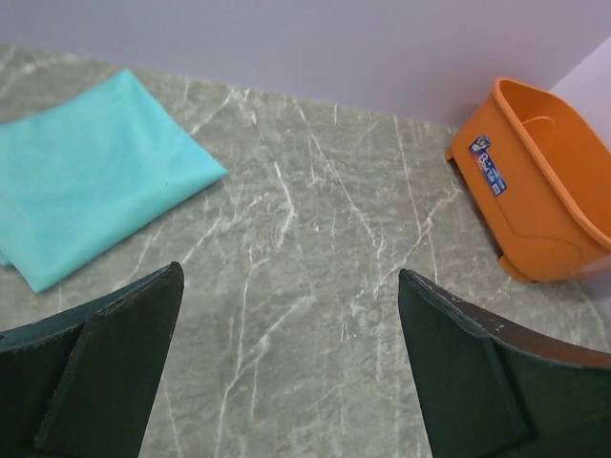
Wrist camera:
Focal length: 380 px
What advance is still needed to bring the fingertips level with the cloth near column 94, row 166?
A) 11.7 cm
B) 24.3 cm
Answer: B
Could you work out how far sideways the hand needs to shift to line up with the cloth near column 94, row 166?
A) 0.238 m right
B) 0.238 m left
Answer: B
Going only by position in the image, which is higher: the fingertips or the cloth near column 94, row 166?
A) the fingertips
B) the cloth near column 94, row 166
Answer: B
